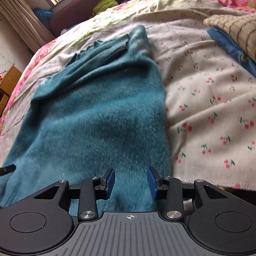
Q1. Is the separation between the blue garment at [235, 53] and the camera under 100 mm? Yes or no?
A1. No.

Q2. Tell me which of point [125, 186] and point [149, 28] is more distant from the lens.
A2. The more distant is point [149, 28].

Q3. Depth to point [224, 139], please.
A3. It's about 133 mm away.

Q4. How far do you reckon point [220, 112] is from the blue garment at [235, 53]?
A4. roughly 162 mm

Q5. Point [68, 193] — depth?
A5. About 80 mm from the camera.

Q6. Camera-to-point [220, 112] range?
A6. Somewhere near 149 mm.

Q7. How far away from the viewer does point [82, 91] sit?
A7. 320 mm, roughly.

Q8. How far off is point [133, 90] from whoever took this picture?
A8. I'd estimate 256 mm.

